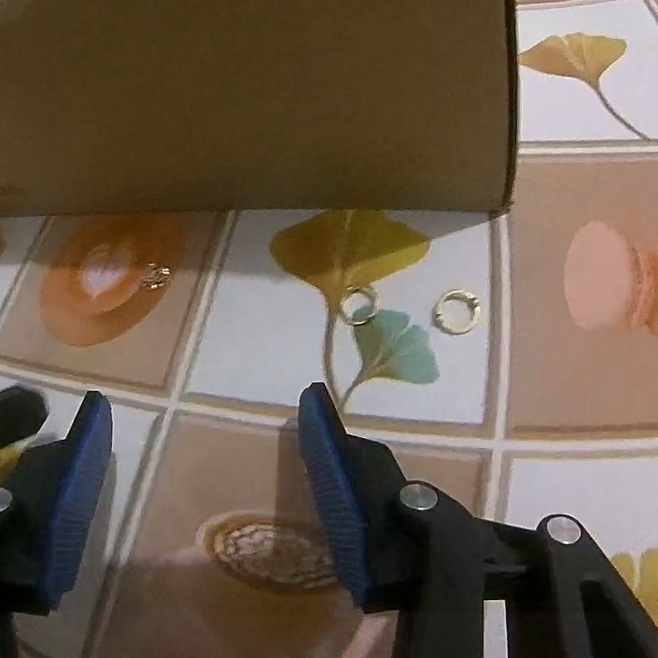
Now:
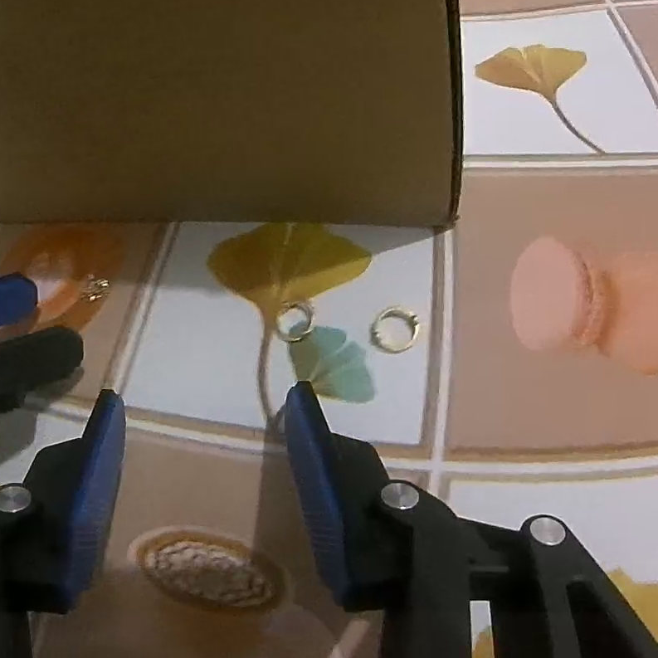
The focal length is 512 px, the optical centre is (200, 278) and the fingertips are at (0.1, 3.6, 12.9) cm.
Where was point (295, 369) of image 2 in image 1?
[359, 352]
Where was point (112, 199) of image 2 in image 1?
[171, 189]
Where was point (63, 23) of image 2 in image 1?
[127, 14]
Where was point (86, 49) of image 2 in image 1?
[150, 39]
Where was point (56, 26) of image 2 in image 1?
[120, 16]
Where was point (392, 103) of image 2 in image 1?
[452, 90]
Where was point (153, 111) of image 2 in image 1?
[217, 101]
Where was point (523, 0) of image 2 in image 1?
out of view
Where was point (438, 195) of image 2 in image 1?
[494, 181]
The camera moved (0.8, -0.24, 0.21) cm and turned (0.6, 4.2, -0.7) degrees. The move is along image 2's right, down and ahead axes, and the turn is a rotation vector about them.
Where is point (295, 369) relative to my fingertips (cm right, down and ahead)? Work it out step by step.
Same point in image 1: (359, 352)
Lens distortion: too large to triangulate
Estimated depth ≈ 13.8 cm
Right of the camera = (x - centre x) * depth / focal length = (295 - 200) * 13.8 / 512 = 2.6 cm
Down from the camera = (y - centre y) * depth / focal length = (369 - 278) * 13.8 / 512 = 2.5 cm
Offset = (right, down, depth) - fingertips = (2.6, 2.5, 13.8) - (0.1, 3.6, 12.9) = (2.5, -1.1, 0.9) cm
Between the fingers? maybe
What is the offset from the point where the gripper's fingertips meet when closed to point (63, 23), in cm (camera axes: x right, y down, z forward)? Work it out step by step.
Same point in image 1: (127, 14)
Lens distortion: too large to triangulate
Estimated depth ≈ 11.3 cm
Right of the camera ≈ -3.4 cm
Down from the camera ≈ -6.4 cm
Offset = (right, down, depth) - fingertips = (-3.4, -6.4, 11.3) - (0.1, 3.6, 12.9) = (-3.5, -10.0, -1.6) cm
Between the fingers? no
